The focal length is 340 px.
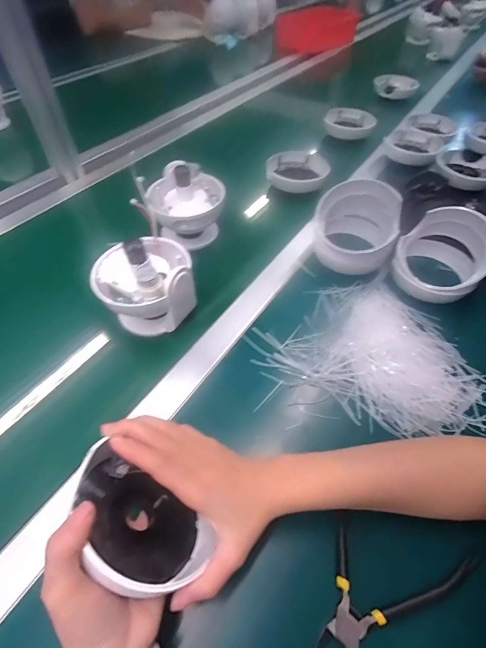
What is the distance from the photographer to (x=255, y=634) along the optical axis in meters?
0.274

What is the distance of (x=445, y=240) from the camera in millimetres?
524

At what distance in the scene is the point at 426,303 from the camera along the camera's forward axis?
480 millimetres

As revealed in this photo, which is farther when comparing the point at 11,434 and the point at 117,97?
the point at 117,97

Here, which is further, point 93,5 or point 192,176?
point 93,5

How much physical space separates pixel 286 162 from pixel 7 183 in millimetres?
724

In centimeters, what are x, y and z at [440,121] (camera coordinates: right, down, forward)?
(46.9, -48.1, 79.9)

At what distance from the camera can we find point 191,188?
0.529 metres

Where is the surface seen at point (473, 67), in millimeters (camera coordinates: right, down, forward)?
(713, -793, 1042)

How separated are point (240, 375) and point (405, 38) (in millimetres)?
1766

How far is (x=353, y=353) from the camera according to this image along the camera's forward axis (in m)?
0.416

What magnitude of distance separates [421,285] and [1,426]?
0.619m

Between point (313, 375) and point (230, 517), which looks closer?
point (230, 517)

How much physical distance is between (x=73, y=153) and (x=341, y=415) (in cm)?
66.2

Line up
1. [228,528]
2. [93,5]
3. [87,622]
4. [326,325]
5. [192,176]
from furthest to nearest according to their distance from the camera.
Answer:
1. [93,5]
2. [192,176]
3. [326,325]
4. [228,528]
5. [87,622]

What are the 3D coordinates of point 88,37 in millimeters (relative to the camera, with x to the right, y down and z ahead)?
(-620, -1150, 1352)

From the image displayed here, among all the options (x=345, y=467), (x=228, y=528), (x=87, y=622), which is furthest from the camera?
(x=345, y=467)

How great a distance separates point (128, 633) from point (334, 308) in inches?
15.55

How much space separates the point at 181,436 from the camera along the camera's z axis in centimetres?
29.0

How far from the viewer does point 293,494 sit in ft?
0.903

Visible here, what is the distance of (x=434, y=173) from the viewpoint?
2.177ft

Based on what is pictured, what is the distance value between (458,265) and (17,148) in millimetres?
1038

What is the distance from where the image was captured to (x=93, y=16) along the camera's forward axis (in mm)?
1307
